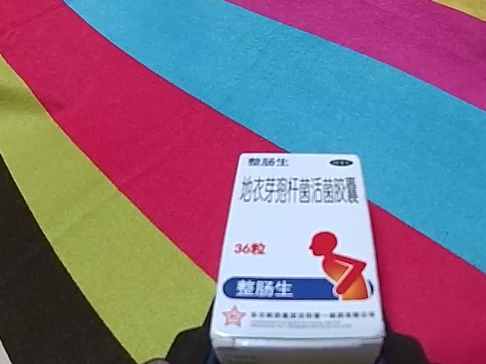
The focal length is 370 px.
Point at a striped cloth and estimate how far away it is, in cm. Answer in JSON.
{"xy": [51, 83], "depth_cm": 21.9}
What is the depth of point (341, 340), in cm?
8.8
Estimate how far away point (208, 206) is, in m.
0.16
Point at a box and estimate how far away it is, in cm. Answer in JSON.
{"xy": [298, 316], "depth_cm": 9.2}
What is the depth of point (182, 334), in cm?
9.9
